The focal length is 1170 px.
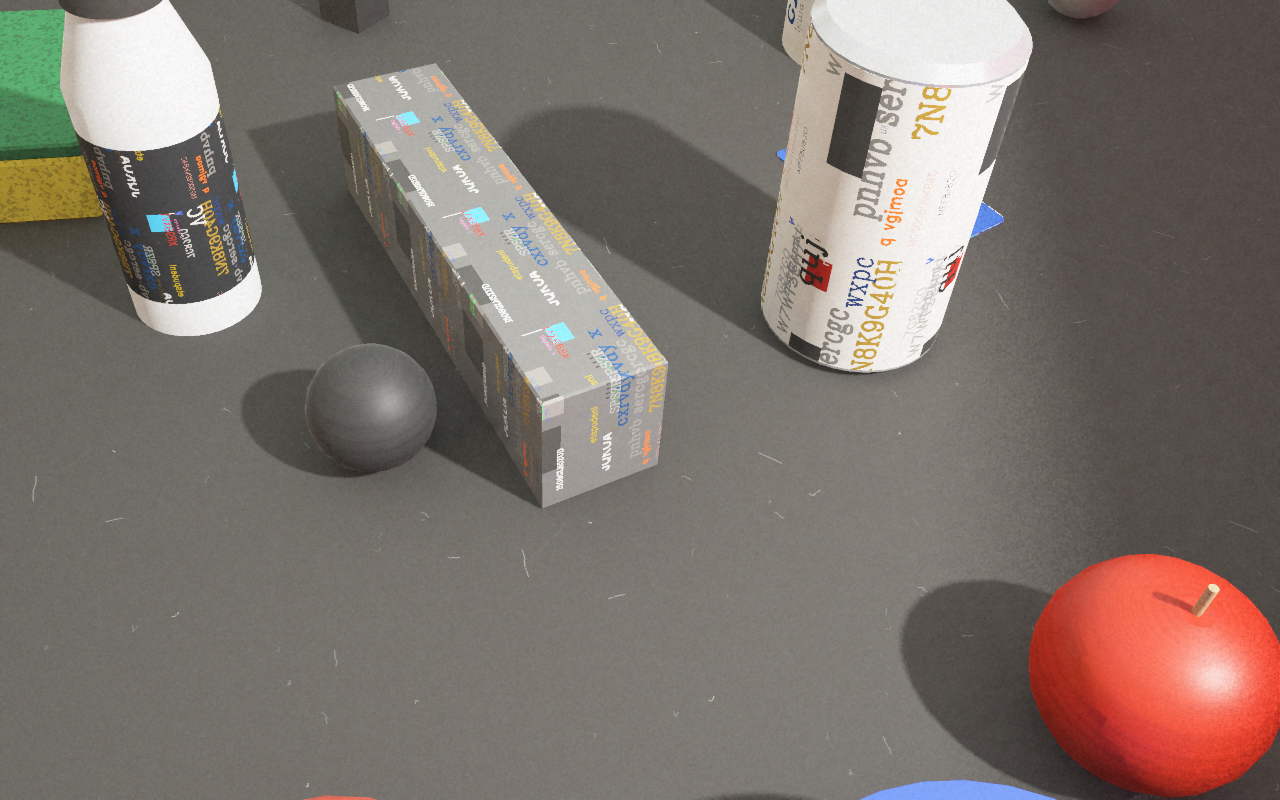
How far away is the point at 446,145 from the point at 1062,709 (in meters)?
0.270

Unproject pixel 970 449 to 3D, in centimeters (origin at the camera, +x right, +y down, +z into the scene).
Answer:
(11.1, 1.7, 39.3)

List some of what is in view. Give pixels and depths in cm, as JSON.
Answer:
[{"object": "can", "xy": [887, 172], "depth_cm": 35.0}, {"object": "ball", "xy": [370, 408], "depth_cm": 34.4}]

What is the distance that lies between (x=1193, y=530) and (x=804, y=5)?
0.969 ft

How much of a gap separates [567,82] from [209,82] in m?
0.207

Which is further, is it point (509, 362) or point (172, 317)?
point (172, 317)

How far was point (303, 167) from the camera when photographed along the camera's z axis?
1.574ft

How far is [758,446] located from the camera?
1.276 ft

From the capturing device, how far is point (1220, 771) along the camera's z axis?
280 mm

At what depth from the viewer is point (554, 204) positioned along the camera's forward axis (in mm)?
473

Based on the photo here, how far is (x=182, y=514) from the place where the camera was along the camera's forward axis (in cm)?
35.6

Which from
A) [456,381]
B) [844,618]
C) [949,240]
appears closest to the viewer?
[844,618]

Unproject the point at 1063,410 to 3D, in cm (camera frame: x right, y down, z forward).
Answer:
(14.8, 0.4, 40.9)

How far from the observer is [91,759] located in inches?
11.85

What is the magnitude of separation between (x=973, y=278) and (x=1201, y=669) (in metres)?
0.211

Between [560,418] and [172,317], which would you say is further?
[172,317]

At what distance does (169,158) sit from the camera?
35.9cm

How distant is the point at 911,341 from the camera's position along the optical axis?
40.5 cm
